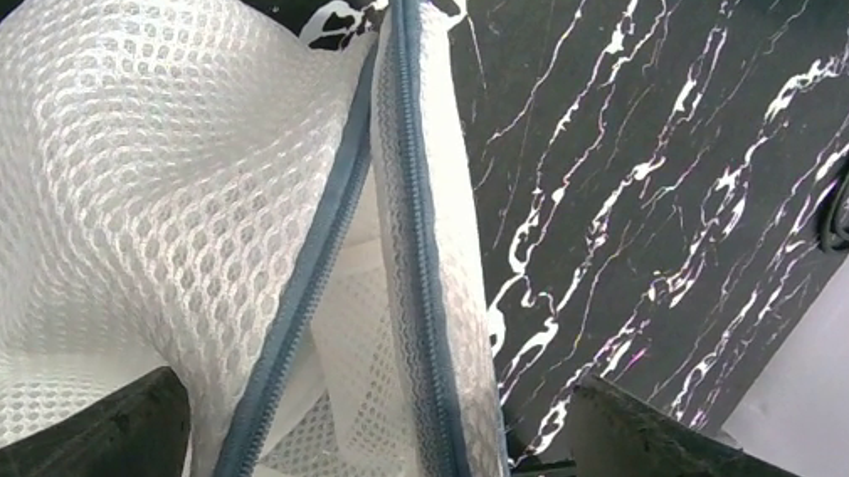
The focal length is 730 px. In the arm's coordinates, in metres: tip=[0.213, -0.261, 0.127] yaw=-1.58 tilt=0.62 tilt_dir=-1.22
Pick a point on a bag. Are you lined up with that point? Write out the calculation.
Bag: pixel (175, 197)
Where the gripper would land if lowered vertically: (354, 363)
Offset right in the image ≈ -0.024 m
Offset up in the image ≈ 0.039 m
Image right, in the arm's axes = (cos(yaw), sin(yaw)) = (cos(-1.58), sin(-1.58)) = (-0.009, -1.000)
Image up, in the arm's axes = (-sin(yaw), cos(yaw)) = (1.000, -0.009)
Move = offset right × image right + offset up × image up = -0.024 × (-0.009, -1.000) + 0.039 × (1.000, -0.009) = (0.039, 0.024) m
Target = tip + move = (0.213, -0.261) + (0.039, 0.024) = (0.252, -0.237) m
Length of the move = √(0.039² + 0.024²) = 0.046 m
Lined up (within 0.02 m)? 0.046 ≥ 0.02, so no
